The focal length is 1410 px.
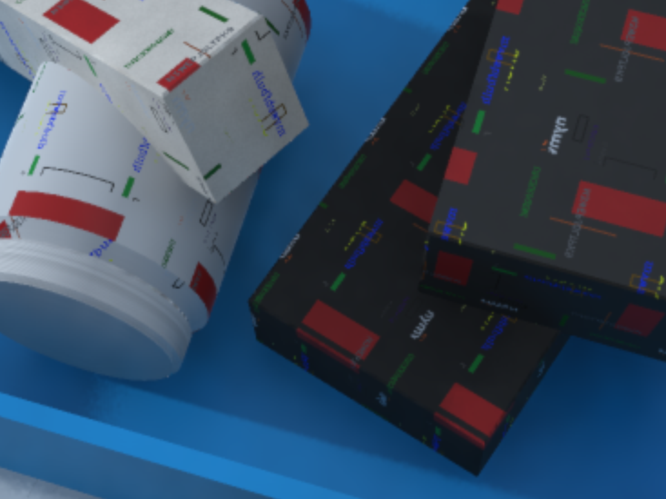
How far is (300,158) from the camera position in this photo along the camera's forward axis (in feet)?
1.725

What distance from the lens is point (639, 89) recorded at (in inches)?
16.51

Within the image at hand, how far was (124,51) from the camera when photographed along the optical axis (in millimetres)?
417

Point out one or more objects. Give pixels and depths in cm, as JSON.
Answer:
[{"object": "box", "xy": [98, 24], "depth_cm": 43.1}, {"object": "jar", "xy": [107, 200], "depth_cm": 42.9}]

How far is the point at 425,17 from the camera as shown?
550 millimetres

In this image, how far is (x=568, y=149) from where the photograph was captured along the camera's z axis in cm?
41.4

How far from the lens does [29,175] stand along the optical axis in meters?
0.436
